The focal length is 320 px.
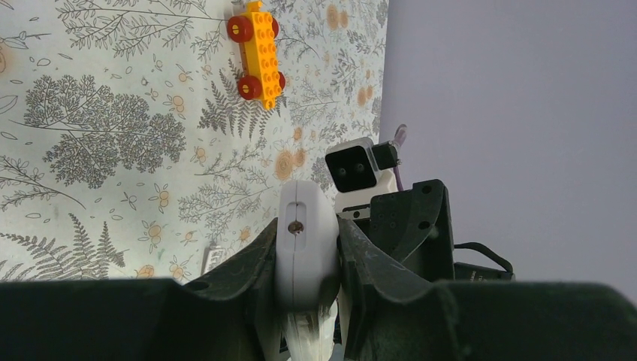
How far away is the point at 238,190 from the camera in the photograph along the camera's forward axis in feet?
1.36

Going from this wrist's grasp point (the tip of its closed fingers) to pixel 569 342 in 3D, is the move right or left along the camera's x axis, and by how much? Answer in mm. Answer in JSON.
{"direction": "right", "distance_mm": 26}

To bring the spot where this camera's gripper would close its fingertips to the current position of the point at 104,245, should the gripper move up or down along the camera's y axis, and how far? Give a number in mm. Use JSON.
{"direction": "down", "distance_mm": 36}

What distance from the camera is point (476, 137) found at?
0.70 metres

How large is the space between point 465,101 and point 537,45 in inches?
6.24

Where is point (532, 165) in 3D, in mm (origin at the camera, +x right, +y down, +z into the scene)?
(436, -37, 655)

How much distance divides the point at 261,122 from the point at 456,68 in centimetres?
49.0

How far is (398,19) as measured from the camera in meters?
0.74

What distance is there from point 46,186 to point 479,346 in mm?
307

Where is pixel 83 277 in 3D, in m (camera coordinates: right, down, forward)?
(-0.202, 0.080, 0.273)

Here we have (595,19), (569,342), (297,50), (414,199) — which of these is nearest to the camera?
(569,342)

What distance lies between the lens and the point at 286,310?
0.10 m

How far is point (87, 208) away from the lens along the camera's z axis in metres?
0.27

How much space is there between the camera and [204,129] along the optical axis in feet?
1.17

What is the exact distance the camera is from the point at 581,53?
22.99 inches

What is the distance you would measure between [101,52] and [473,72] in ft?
2.20

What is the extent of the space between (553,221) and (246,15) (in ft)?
2.25

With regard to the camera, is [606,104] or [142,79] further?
[606,104]

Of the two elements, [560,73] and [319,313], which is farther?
[560,73]

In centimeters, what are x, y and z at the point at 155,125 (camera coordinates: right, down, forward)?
(-15.8, -5.5, 30.7)

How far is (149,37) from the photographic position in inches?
11.40

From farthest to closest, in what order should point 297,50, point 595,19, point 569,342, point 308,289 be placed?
point 595,19
point 297,50
point 308,289
point 569,342

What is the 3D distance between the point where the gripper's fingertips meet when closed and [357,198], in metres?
0.15

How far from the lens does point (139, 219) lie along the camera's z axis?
30.8cm

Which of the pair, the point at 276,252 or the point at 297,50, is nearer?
the point at 276,252

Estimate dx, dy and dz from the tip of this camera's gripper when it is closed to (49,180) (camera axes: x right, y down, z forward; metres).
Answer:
(-0.203, -0.022, 0.094)

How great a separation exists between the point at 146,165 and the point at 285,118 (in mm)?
216
